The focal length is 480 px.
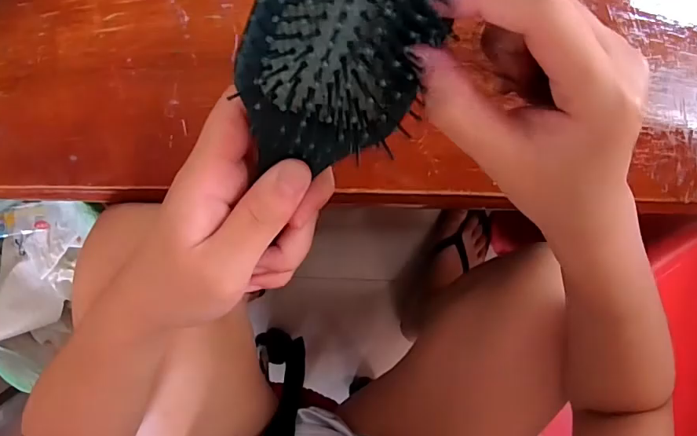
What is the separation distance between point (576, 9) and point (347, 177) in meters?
0.209

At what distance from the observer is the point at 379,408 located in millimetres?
462

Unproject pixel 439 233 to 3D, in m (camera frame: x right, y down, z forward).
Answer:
(0.142, 0.024, 0.740)

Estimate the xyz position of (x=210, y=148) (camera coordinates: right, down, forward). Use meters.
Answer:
(-0.053, -0.027, 0.181)

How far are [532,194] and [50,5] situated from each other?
343 mm

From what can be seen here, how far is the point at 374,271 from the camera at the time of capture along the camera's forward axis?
78.6cm

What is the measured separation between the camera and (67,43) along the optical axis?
291 mm

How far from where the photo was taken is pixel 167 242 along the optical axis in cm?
18.7

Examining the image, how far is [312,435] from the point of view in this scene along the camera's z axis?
1.398 feet

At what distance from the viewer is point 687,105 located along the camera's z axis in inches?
13.01

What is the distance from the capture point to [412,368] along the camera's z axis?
43.5cm

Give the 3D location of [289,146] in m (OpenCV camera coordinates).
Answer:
(-0.022, -0.027, 0.181)

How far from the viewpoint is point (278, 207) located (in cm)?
18.6

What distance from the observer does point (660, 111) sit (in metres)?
0.330
